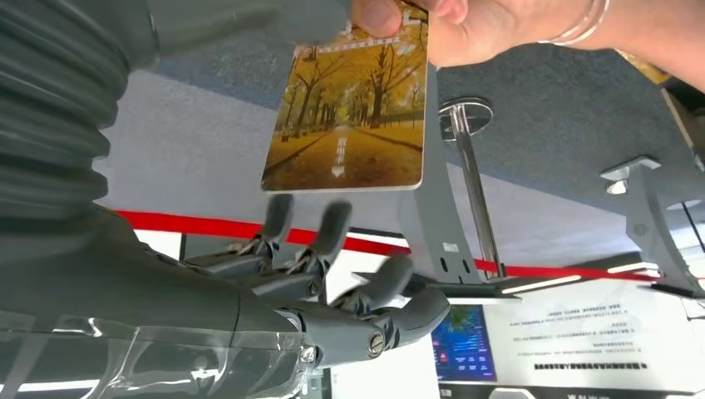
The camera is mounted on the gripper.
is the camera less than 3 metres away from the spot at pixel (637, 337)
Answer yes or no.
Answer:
no
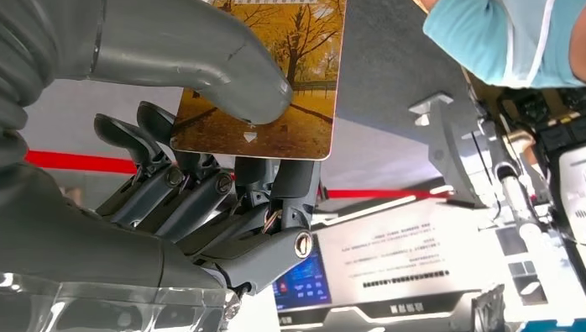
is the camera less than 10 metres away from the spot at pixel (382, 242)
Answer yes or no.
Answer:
yes
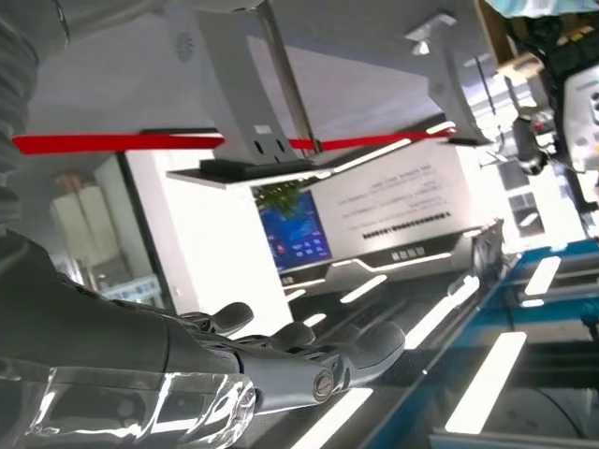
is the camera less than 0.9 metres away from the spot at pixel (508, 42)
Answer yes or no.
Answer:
no
